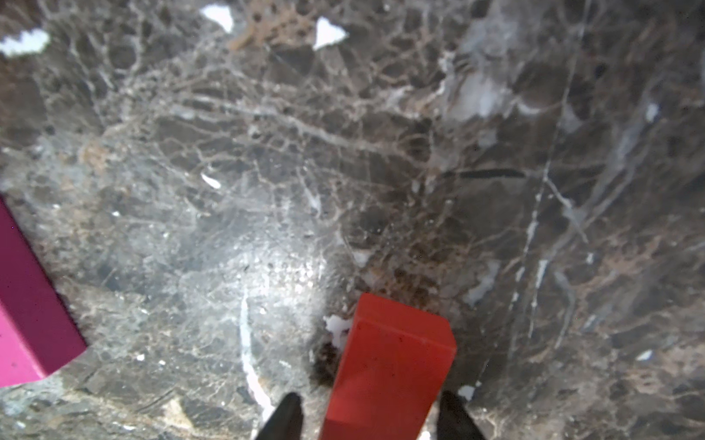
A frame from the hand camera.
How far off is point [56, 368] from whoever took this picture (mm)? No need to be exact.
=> About 102 mm
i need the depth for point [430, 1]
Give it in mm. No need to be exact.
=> About 72 mm
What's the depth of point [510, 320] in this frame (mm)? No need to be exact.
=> About 89 mm
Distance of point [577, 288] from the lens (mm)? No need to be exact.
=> About 84 mm
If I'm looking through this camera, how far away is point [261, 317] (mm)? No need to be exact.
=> About 101 mm
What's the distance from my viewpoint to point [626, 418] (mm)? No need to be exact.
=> About 92 mm
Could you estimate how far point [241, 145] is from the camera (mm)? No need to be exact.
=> About 87 mm
